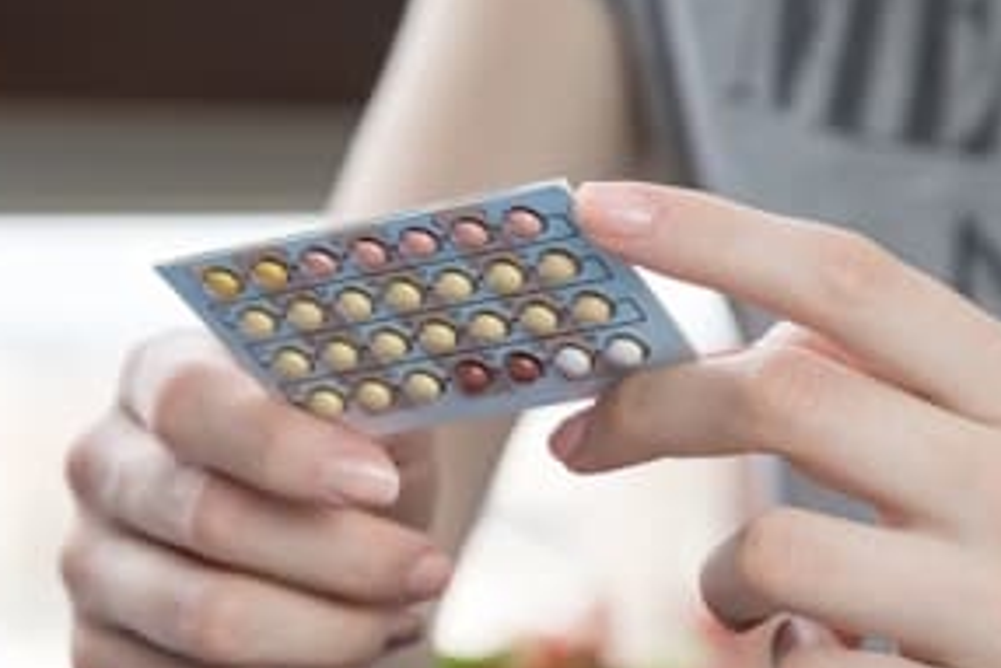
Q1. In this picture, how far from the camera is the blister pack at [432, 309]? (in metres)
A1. 0.770 m

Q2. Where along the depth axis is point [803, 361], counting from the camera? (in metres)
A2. 0.805 m

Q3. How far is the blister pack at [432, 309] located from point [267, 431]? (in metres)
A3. 0.099 m

